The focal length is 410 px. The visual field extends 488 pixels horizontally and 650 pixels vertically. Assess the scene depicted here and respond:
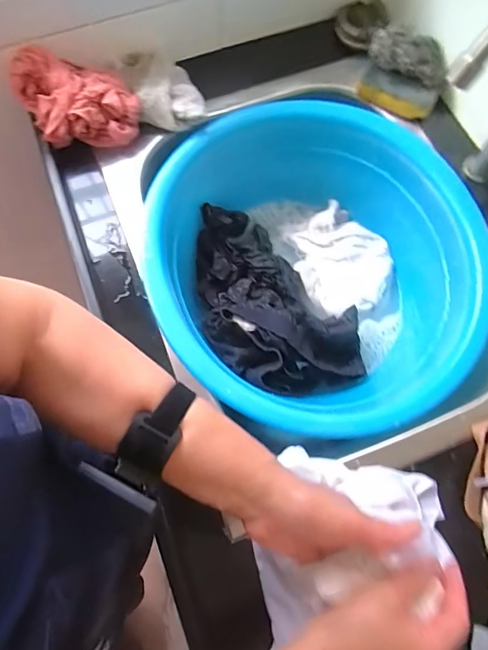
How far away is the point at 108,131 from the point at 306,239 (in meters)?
0.343

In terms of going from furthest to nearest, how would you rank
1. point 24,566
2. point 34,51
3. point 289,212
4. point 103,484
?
point 289,212 → point 34,51 → point 103,484 → point 24,566

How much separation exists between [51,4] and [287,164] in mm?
373

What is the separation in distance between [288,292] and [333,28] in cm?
42.1

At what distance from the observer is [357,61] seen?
61.6cm

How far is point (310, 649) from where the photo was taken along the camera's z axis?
306 millimetres

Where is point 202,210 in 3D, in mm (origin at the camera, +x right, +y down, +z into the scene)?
(-64, -180, 642)

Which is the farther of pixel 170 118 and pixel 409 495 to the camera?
pixel 170 118

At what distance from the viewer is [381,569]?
32.6 centimetres

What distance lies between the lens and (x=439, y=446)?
1.498ft

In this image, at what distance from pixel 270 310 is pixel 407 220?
0.929 ft

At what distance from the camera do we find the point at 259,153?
2.133 feet

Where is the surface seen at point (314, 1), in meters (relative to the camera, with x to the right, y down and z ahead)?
(0.106, -0.490, 0.621)

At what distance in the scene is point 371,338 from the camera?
652 mm

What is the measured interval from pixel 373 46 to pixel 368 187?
0.193m

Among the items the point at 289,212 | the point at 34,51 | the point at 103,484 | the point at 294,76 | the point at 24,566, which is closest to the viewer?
the point at 24,566

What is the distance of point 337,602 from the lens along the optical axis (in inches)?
12.53

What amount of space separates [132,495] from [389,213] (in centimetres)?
59.1

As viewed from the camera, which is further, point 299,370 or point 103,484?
point 299,370

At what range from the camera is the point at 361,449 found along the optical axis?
1.509 feet

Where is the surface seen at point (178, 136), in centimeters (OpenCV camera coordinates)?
(-9.3, -26.8, 58.3)

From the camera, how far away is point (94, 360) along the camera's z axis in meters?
0.288
